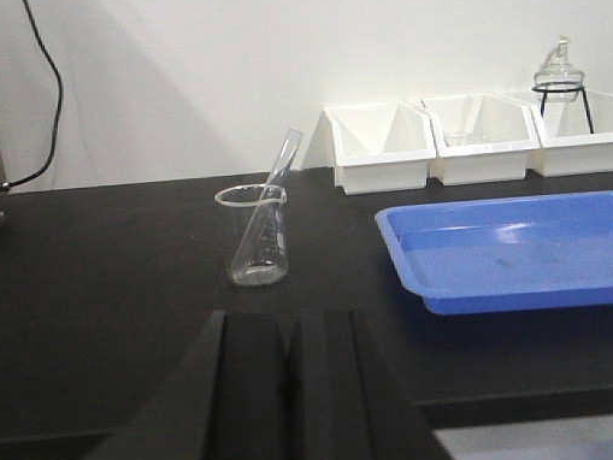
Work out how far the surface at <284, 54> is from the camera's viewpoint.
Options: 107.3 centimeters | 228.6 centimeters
107.3 centimeters
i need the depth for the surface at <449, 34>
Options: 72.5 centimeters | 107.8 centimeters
107.8 centimeters
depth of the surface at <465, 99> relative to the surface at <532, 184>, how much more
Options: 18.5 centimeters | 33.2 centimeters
18.5 centimeters
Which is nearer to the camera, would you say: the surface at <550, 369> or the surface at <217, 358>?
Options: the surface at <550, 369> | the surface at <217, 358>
the surface at <217, 358>
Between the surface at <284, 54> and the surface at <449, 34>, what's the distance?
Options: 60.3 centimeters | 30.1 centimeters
30.1 centimeters
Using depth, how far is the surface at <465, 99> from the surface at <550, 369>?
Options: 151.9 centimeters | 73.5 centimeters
73.5 centimeters
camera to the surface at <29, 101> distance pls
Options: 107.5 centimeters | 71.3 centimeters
107.5 centimeters
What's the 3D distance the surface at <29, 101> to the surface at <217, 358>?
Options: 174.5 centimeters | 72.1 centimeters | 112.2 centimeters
112.2 centimeters
